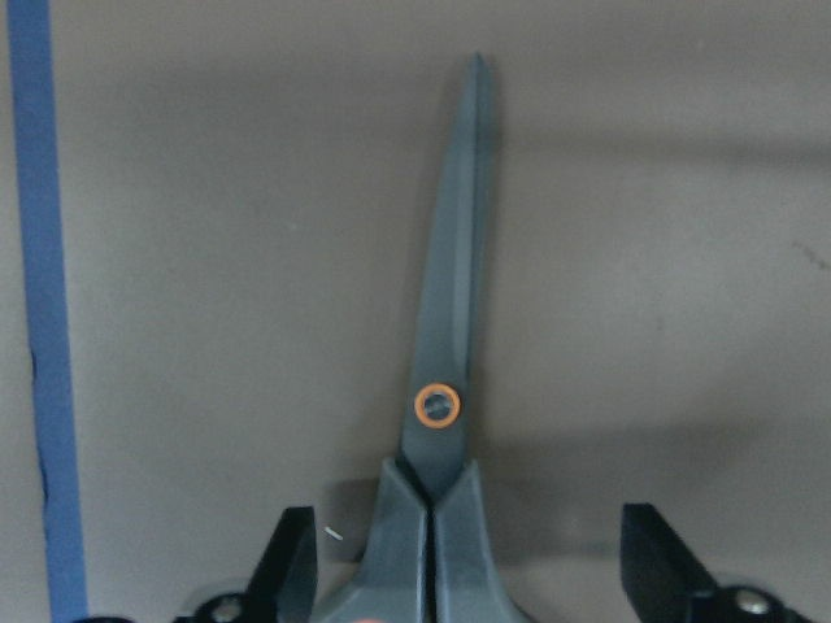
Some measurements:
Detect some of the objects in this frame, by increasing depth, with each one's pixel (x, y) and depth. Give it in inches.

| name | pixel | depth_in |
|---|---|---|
| blue tape strip | [27, 20] | 5.5 |
| gray scissors | [427, 557] | 5.9 |

